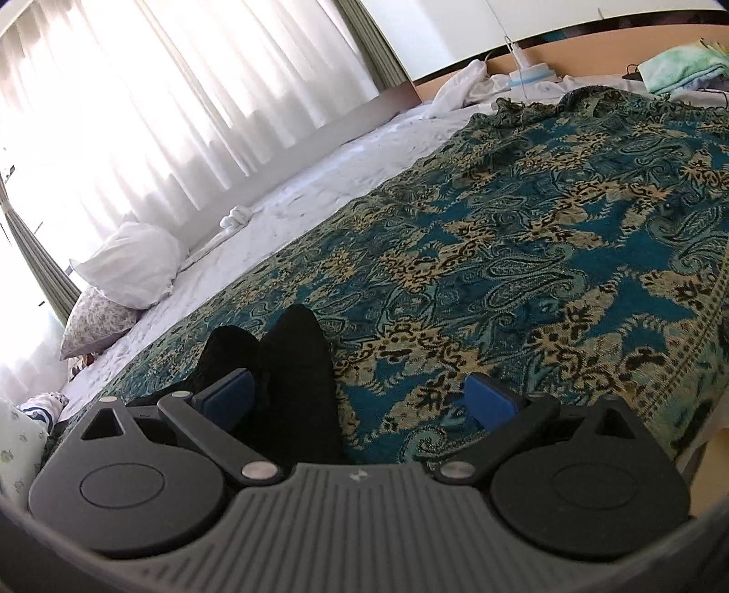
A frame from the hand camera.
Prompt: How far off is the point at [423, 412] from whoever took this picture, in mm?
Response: 198 millimetres.

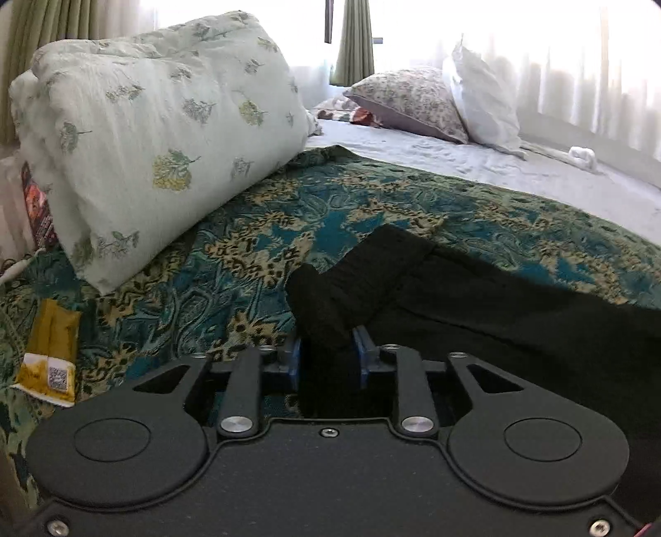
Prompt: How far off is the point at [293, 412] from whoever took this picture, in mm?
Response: 145 millimetres.

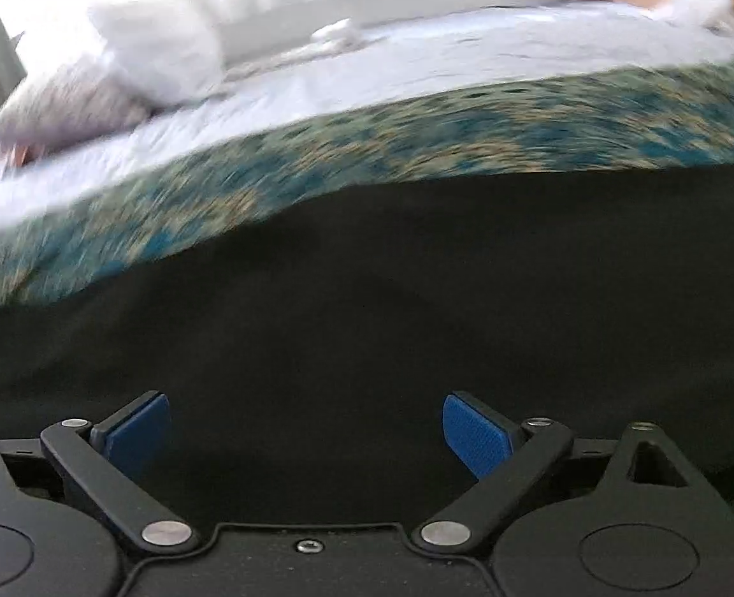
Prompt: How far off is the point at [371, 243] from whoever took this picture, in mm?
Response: 265 millimetres.

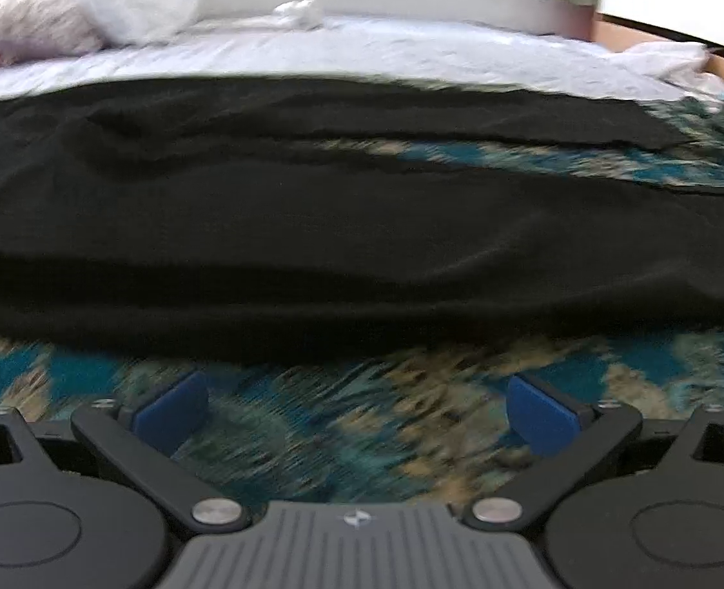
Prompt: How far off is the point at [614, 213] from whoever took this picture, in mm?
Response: 304 millimetres.

